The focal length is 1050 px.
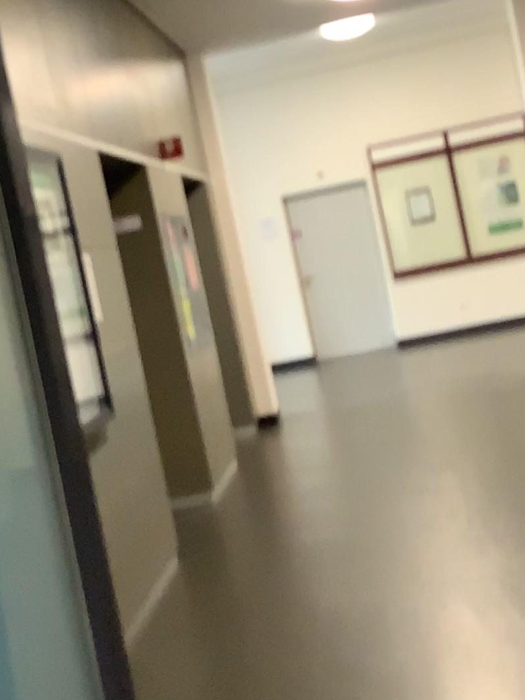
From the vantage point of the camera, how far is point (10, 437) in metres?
2.01

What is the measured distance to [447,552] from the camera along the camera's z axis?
4.49 meters

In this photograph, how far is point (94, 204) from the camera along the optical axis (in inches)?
186

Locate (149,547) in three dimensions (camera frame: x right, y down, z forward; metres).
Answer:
(-0.50, 0.86, 4.67)

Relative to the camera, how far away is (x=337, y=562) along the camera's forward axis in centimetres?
466

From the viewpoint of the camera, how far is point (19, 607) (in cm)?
207

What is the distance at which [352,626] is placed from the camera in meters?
3.89

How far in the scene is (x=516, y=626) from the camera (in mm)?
3615

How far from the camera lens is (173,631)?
13.8ft

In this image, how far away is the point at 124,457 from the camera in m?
4.55
